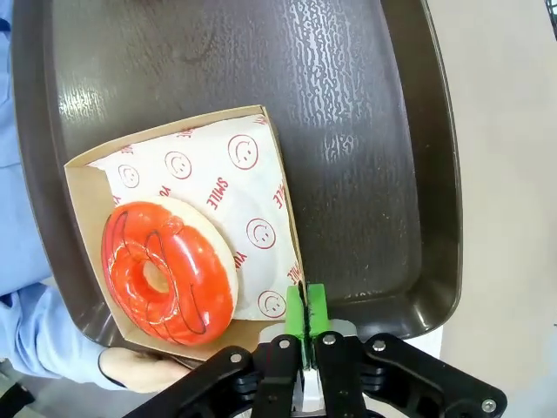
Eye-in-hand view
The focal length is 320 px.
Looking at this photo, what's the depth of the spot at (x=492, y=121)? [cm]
32.6
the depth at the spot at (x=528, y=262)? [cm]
35.7
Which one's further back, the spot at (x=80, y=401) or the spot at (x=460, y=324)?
spot at (x=80, y=401)
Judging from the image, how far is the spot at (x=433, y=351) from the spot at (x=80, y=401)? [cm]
301.9
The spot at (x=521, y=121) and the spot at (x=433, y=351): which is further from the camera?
spot at (x=433, y=351)
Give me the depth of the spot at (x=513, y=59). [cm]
29.8
